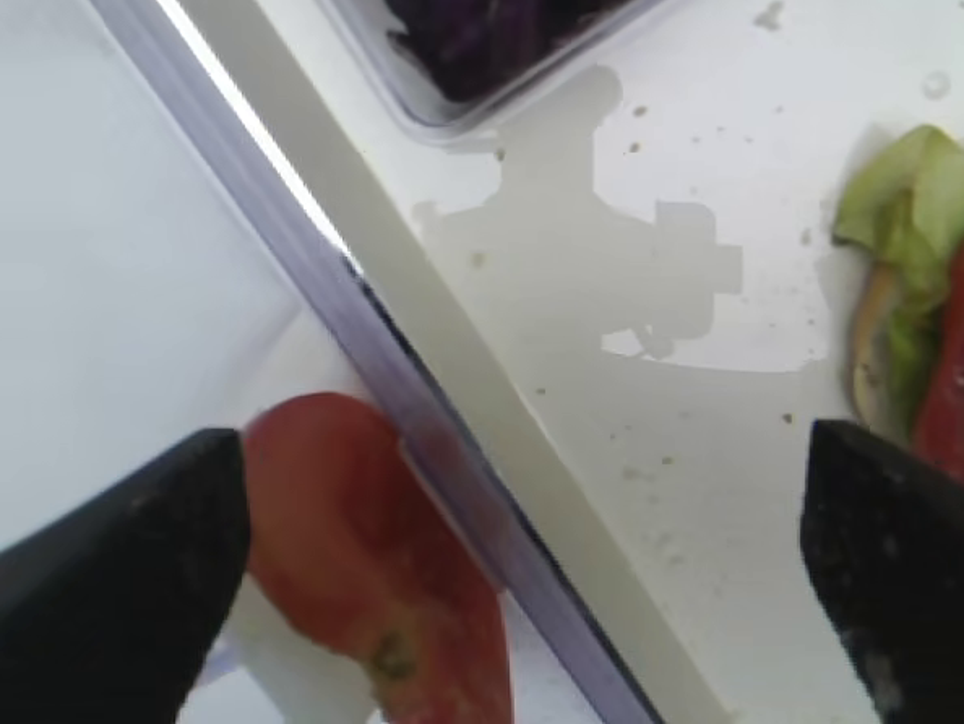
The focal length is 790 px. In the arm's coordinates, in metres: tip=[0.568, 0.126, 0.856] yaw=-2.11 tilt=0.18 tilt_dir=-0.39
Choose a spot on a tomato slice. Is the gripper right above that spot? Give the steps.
Tomato slice: at (354, 557)
Spot straight below the gripper: (530, 356)
Gap right in the image ~ -0.033 m
Gap up in the image ~ -0.025 m
Image right, in the arm's axes = (cos(yaw), sin(yaw)) = (cos(-2.11), sin(-2.11)) = (-0.513, -0.858)
Image up, in the arm's axes = (-sin(yaw), cos(yaw)) = (0.858, -0.513)
Move = gap right * image right + gap up * image up = -0.033 * (-0.513, -0.858) + (-0.025) * (0.858, -0.513) = (-0.005, 0.041) m
New position = tip + move = (0.568, 0.126) + (-0.005, 0.041) = (0.563, 0.167) m
Length of the move = sqrt((-0.005)**2 + 0.041**2) = 0.041 m
Lined up (within 0.02 m)? 0.041 >= 0.02, so no
